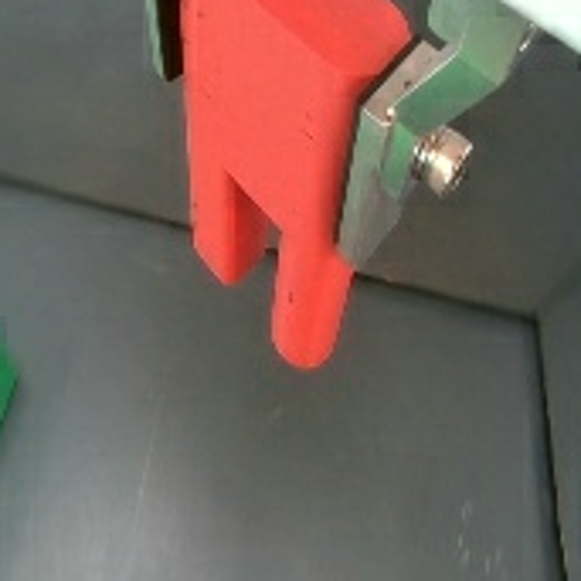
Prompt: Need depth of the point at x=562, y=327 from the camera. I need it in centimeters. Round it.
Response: 38

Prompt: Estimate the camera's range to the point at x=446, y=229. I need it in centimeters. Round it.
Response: 38

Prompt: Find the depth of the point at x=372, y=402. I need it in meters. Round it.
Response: 0.36

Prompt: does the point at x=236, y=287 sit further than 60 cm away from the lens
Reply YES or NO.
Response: NO

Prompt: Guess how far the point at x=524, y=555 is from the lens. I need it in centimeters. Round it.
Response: 34

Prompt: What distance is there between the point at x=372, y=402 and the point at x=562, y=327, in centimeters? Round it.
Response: 14

